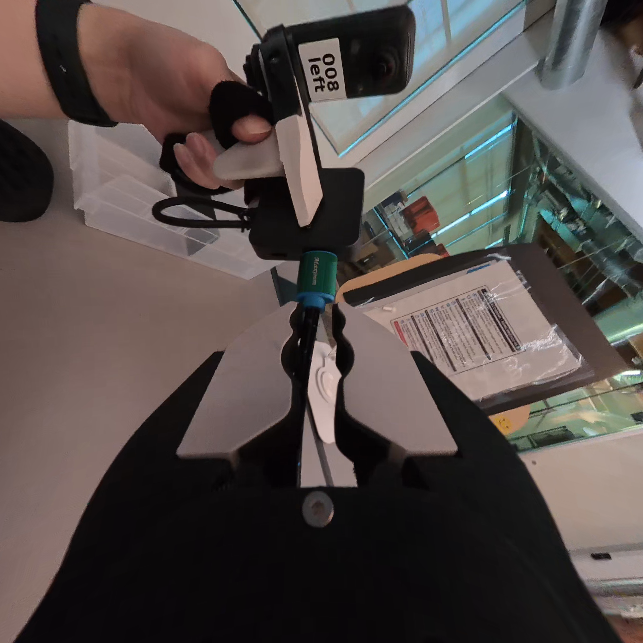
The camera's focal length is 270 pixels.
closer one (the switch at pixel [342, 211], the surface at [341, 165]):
The switch at pixel [342, 211].
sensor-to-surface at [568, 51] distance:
2.18 m.
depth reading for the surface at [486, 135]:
3.65 m.
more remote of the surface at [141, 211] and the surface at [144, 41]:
The surface at [141, 211].
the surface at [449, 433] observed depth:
0.07 m.
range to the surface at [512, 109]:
2.75 m.
